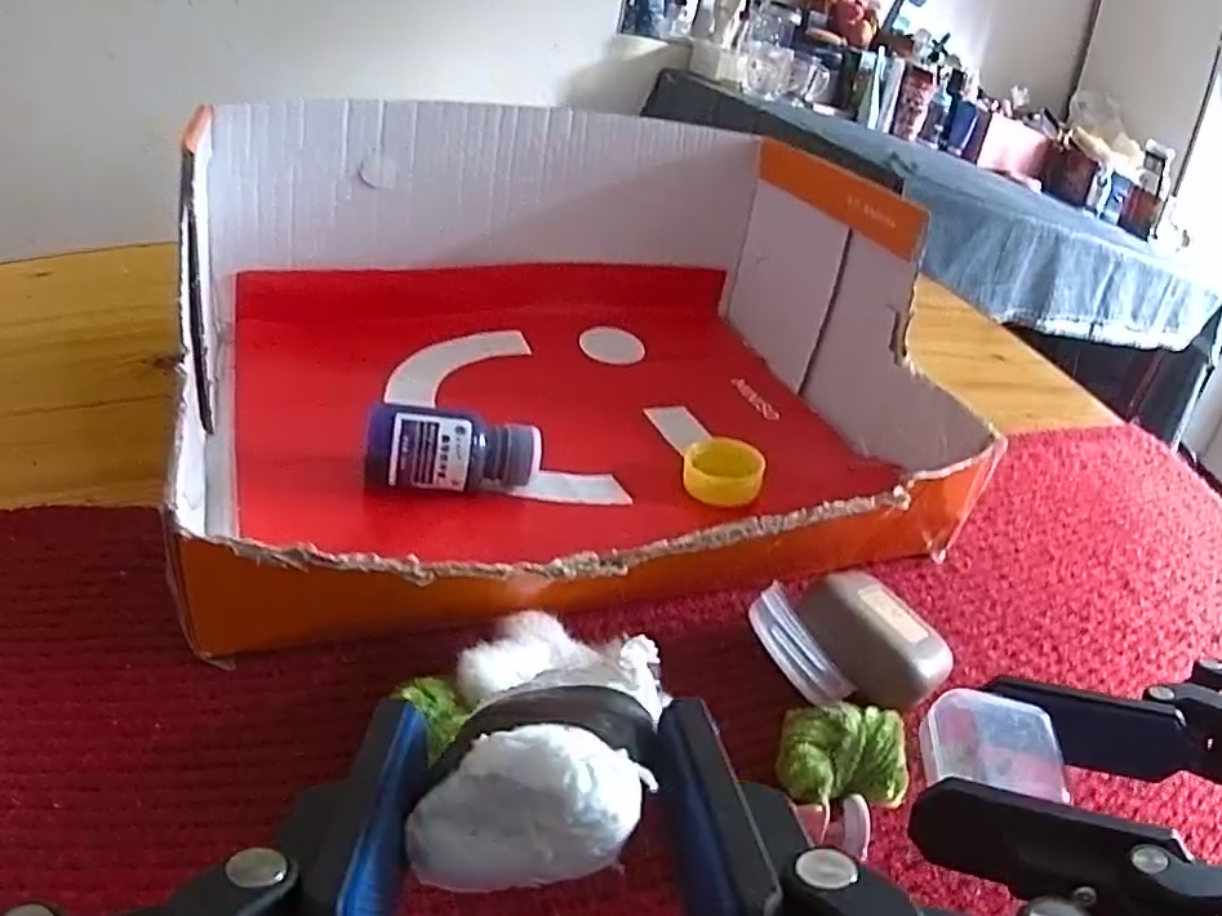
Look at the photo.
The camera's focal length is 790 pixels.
Relative to the camera, the open cardboard box sits at a depth of 204 millimetres.
Relative to the camera, the blue bottle sits at a depth of 256 millimetres.
Relative to the camera, the yellow cap sits at a depth of 302 millimetres.
Physically, the blue bottle is about 58 millimetres in length.
The real-world width of the blue bottle is close to 27 millimetres.
